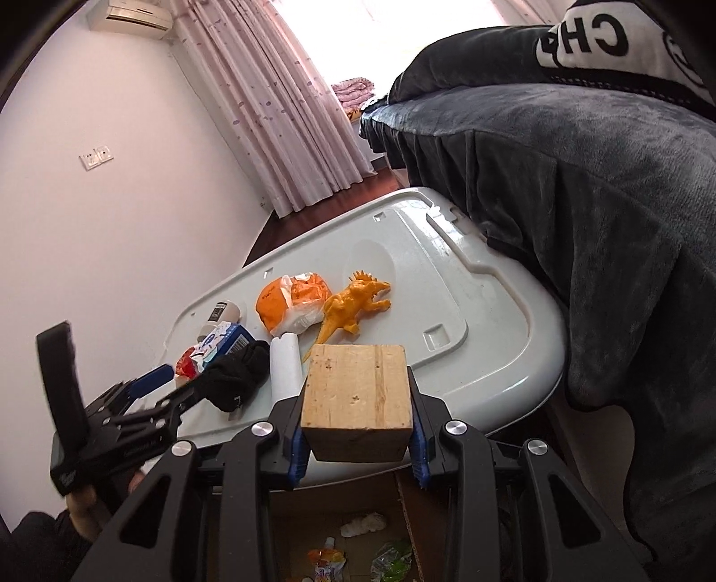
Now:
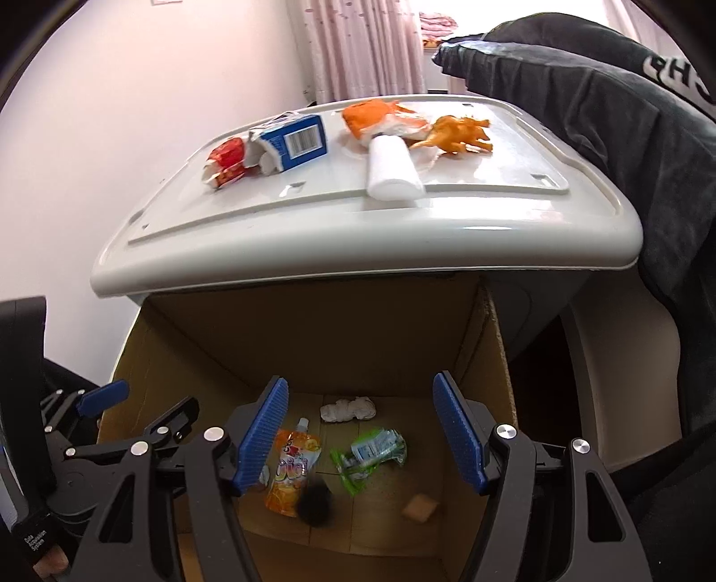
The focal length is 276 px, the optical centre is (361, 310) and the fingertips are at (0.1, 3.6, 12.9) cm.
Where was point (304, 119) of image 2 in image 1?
[230, 334]
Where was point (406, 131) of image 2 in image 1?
[306, 321]
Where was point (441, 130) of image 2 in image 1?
[330, 316]
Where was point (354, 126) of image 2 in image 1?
[266, 325]
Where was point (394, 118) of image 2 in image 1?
[293, 310]
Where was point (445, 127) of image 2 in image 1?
[332, 313]
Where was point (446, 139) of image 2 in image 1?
[338, 323]
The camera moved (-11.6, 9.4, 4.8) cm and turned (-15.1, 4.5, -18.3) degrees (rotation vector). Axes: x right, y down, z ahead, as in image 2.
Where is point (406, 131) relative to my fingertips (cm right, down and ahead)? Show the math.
In image 1: (306, 321)
Lens distortion: too large to triangulate
Depth ≈ 23.5 cm
Right of the camera ≈ 4.6 cm
Down from the camera ≈ -18.3 cm
Offset = (right, down, depth) - fingertips = (4.6, -18.3, 23.5) - (0.1, 3.6, 12.9) = (4.5, -21.9, 10.6) cm
Between the fingers? no
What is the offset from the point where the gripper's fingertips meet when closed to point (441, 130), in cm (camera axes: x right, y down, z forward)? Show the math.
In image 1: (330, 316)
Lens distortion: too large to triangulate
Depth ≈ 21.1 cm
Right of the camera ≈ 7.5 cm
Down from the camera ≈ -17.1 cm
Offset = (right, down, depth) - fingertips = (7.5, -17.1, 21.1) - (0.1, 3.6, 12.9) = (7.4, -20.7, 8.2) cm
Between the fingers? no
